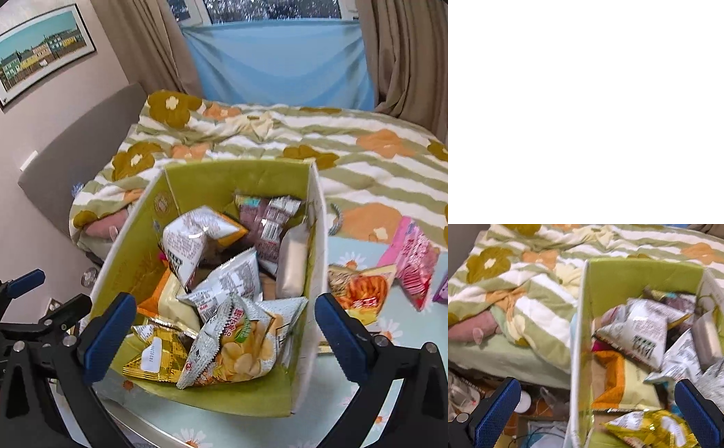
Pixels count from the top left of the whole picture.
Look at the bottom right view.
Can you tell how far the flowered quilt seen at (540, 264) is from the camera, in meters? approximately 0.768 meters
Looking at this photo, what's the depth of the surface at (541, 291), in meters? approximately 0.663 meters
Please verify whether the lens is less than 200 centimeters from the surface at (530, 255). yes
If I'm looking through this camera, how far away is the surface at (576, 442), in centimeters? approximately 14.8 centimeters
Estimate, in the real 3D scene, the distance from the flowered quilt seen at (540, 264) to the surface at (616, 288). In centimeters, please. approximately 55.1 centimeters
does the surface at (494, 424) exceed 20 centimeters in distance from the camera no
